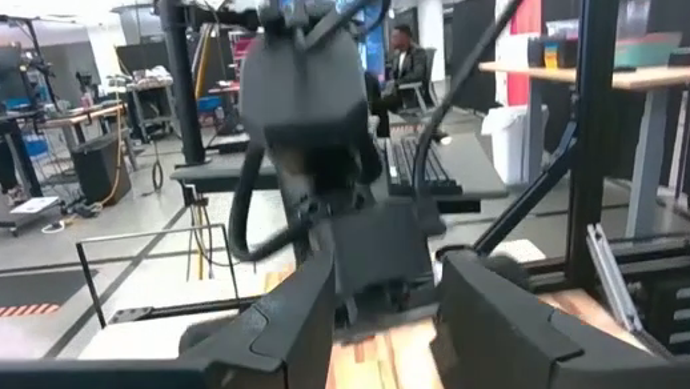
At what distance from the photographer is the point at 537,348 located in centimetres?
6.2

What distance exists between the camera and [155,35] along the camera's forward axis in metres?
5.196

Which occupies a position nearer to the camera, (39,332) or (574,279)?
(574,279)

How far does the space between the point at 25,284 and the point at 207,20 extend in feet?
8.703

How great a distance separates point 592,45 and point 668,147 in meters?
2.798

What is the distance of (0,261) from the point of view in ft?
10.155

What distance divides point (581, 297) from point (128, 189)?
15.090 feet

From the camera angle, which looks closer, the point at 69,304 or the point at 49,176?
the point at 69,304

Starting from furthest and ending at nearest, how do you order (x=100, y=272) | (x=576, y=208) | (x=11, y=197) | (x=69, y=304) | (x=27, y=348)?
(x=11, y=197), (x=100, y=272), (x=69, y=304), (x=27, y=348), (x=576, y=208)

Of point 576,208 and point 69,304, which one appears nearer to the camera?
point 576,208

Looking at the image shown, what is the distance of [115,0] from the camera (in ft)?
16.040

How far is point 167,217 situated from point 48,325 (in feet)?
4.753

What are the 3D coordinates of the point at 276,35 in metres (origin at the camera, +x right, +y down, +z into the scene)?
(-0.034, -0.079, 0.213)

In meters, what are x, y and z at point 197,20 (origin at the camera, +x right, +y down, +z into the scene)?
(-0.347, -0.410, 1.018)

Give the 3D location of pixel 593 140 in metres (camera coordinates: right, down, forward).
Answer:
(0.342, -0.074, 0.586)

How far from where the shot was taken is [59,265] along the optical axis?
297.6cm

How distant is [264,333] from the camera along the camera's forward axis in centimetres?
6.5

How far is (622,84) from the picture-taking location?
1807 millimetres

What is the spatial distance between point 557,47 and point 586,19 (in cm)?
222.3

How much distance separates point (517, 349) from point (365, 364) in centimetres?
52.8

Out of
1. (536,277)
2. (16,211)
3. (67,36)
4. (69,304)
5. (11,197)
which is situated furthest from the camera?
(67,36)

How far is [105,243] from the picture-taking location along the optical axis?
332.9 cm

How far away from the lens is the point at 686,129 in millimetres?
2626
